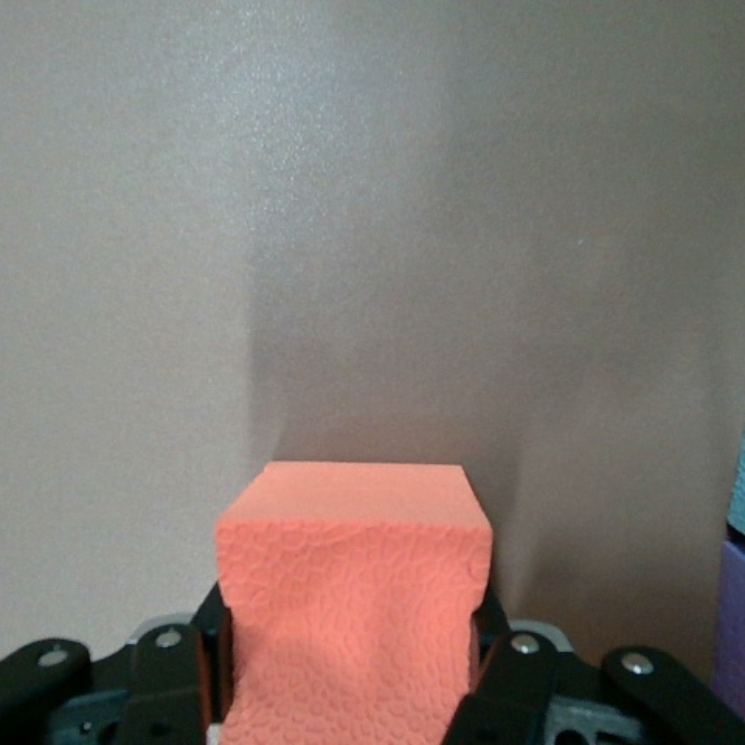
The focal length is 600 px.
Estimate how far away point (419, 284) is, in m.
0.180
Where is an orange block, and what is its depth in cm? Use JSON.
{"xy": [354, 565], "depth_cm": 12.4}
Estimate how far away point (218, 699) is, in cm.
12.5
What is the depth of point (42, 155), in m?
0.179
